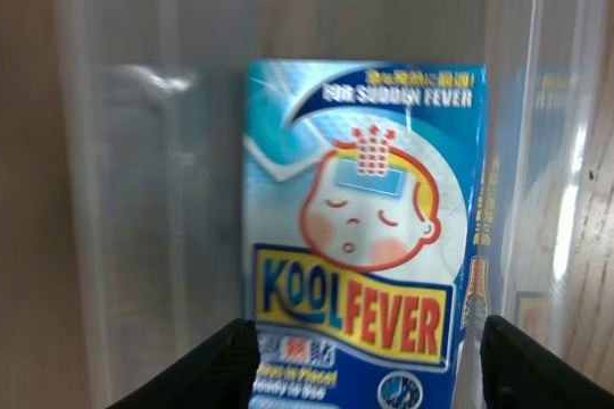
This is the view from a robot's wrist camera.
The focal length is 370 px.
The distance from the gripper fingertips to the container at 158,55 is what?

The fingertips are 190mm from the container at 158,55.

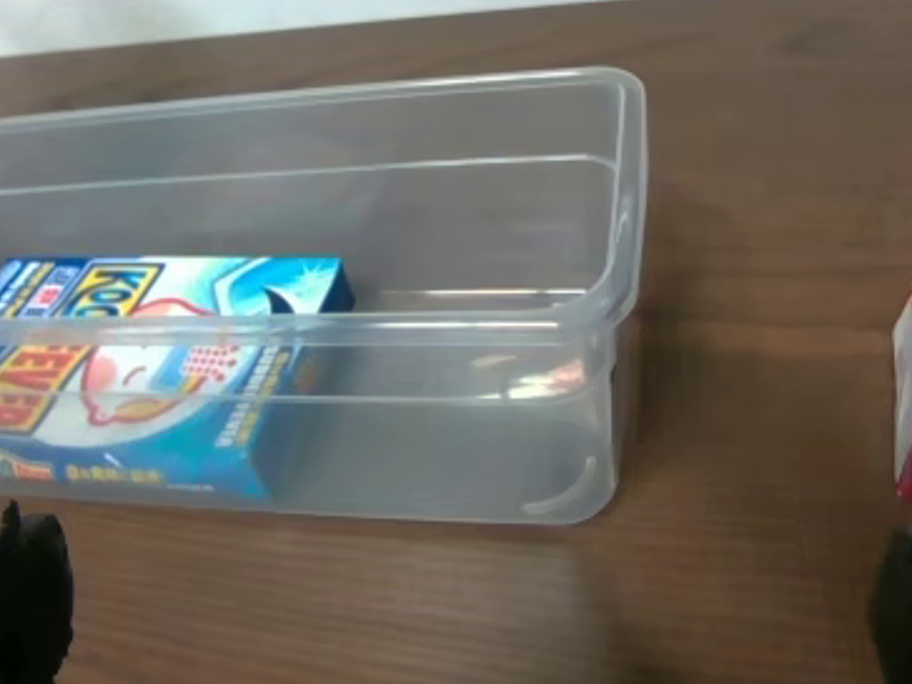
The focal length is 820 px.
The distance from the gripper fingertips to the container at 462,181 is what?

The fingertips are 235mm from the container at 462,181.

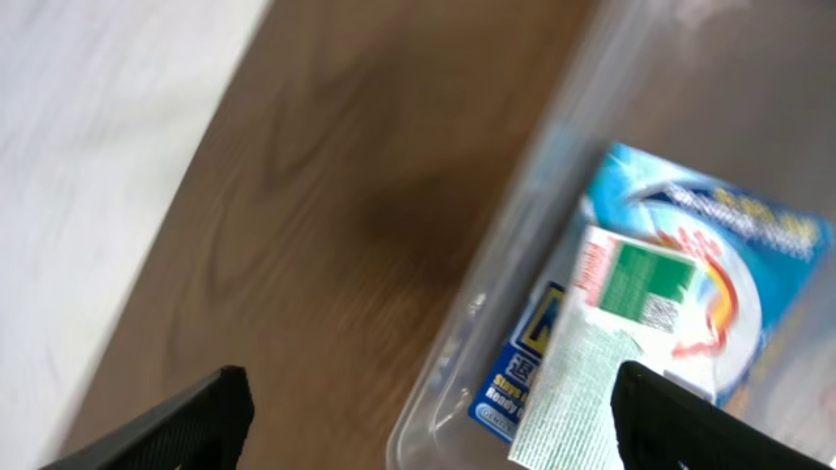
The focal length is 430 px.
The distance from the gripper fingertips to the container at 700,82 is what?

The fingertips are 251mm from the container at 700,82.

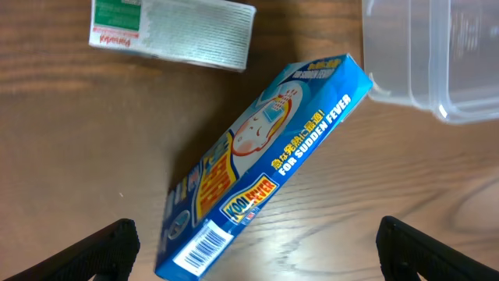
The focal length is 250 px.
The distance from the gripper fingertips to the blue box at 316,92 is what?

The fingertips are 89mm from the blue box at 316,92.

